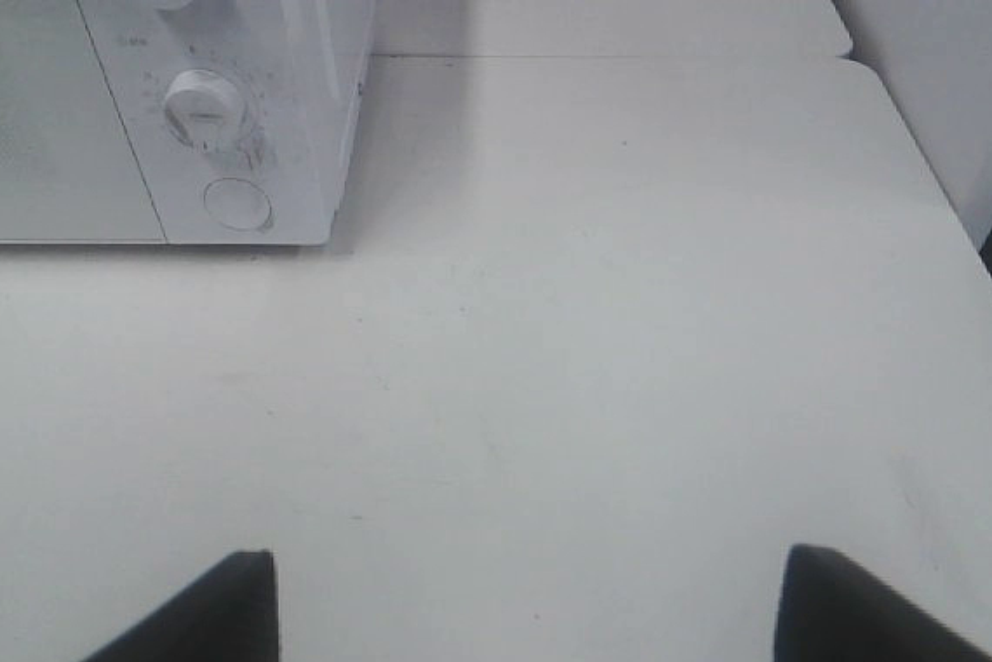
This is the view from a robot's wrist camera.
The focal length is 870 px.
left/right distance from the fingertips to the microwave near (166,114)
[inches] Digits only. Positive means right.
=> -6.7
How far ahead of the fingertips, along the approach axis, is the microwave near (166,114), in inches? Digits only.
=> 13.7
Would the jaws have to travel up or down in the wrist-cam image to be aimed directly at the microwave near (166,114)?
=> up
